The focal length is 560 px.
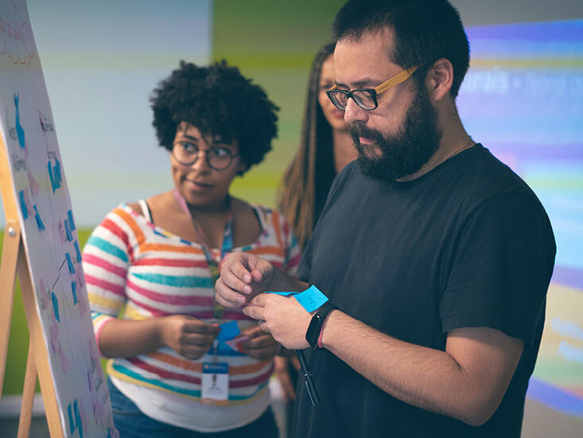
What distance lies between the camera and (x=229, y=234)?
1703 millimetres

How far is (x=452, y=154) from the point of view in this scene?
1165 mm

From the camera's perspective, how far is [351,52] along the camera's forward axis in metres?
1.15

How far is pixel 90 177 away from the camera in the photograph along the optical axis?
326 centimetres

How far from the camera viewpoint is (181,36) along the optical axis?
329 cm

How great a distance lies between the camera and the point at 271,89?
11.4 feet

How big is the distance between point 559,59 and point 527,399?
4.48 feet

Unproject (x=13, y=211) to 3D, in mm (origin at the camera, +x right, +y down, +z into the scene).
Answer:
(-486, -13, 982)

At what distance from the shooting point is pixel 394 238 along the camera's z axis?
3.81 ft

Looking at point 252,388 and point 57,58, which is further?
point 57,58

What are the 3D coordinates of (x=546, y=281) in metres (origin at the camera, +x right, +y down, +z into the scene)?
(0.46, 0.11, 1.02)

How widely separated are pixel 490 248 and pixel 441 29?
0.47m

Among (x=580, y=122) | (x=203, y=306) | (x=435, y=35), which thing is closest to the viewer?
(x=435, y=35)

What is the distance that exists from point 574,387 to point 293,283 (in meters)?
1.33

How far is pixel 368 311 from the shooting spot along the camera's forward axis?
45.4 inches

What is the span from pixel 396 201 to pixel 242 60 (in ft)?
7.93

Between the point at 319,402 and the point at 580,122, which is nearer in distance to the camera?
the point at 319,402

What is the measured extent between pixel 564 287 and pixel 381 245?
125 cm

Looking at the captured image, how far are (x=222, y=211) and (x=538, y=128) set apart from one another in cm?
133

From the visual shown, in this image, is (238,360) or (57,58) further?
(57,58)

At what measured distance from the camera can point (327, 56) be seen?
2246 millimetres

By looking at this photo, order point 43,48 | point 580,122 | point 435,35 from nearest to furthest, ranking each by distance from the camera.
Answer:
point 435,35 → point 580,122 → point 43,48

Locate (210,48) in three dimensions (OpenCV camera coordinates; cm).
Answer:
(-48, -101, 335)
